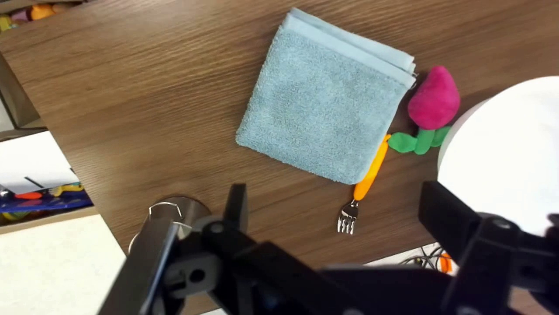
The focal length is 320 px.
When adding a border on one side to centre the magenta plush flower located at x=433, y=109, which side gets the border, left or right? right
If the photo were rotated a quarter turn clockwise, would the magenta plush flower located at x=433, y=109 end up nearer the bottom or top? bottom
